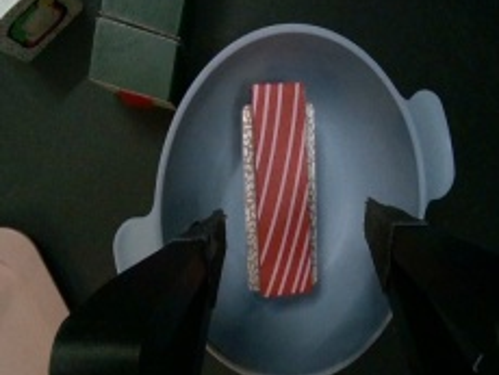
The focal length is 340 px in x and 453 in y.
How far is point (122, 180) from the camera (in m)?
0.184
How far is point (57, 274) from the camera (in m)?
0.180
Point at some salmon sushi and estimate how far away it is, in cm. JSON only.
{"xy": [278, 194], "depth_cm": 17.8}
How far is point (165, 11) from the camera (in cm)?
14.9
